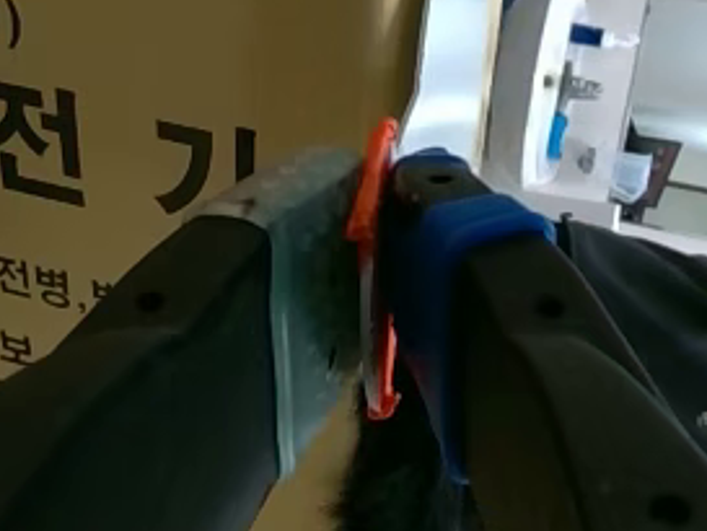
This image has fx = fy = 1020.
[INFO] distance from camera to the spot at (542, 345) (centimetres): 8.3
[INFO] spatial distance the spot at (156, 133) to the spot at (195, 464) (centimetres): 7.6
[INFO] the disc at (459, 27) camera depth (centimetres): 15.8
